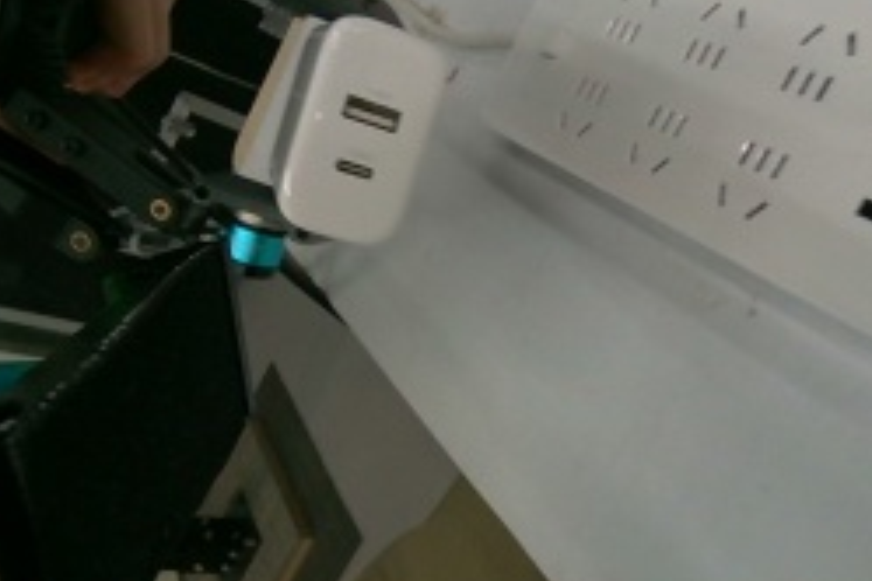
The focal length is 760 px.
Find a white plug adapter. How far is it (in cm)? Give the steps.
Location: (334, 131)
Edges: (303, 229), (372, 23)
Size in the image = √((372 - 303)² + (229 - 23)²) = 217 px
Physical size ≈ 4.7 cm
Depth = focal length · physical size / size in the image = 760 · 4.7 / 217 = 16.5 cm
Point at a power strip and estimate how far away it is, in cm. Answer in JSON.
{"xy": [842, 127], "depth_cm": 20.9}
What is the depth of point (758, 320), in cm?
24.3
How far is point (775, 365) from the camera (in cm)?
23.5
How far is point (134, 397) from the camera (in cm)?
7.3
